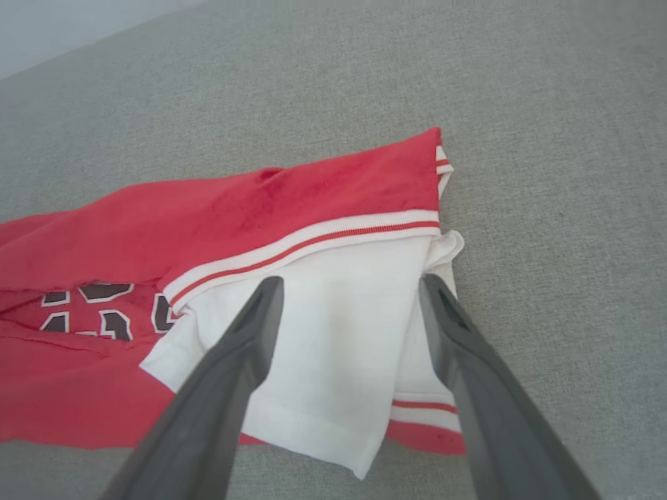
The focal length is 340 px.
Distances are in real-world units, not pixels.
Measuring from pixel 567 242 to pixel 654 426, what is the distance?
0.319 feet

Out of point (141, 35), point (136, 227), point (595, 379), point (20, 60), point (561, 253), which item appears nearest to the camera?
point (595, 379)

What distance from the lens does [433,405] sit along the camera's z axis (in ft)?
0.482

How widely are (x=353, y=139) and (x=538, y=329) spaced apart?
161mm

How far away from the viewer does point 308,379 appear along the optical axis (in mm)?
166

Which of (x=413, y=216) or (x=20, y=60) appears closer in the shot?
(x=413, y=216)

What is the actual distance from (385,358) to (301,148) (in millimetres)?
153

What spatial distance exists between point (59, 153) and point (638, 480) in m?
0.462

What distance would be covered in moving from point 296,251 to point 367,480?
12.6 cm

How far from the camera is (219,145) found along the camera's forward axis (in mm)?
262

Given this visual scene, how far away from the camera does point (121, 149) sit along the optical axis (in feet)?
0.961

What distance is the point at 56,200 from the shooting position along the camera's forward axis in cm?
29.1

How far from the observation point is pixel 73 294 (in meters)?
0.242

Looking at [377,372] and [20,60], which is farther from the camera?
[20,60]

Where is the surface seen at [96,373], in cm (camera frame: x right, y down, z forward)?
(-13.9, 7.3, 20.3)

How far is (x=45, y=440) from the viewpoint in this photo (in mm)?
208

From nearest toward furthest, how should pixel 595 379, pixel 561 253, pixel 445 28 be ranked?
pixel 595 379 → pixel 561 253 → pixel 445 28

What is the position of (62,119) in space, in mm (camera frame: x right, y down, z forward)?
(-252, -121, 339)

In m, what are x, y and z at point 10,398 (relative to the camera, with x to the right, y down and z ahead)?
(-0.200, 0.092, 0.211)

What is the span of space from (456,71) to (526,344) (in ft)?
0.602

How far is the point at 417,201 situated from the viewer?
0.175 meters

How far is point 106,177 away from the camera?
11.17 inches

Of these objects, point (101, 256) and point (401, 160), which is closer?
point (401, 160)
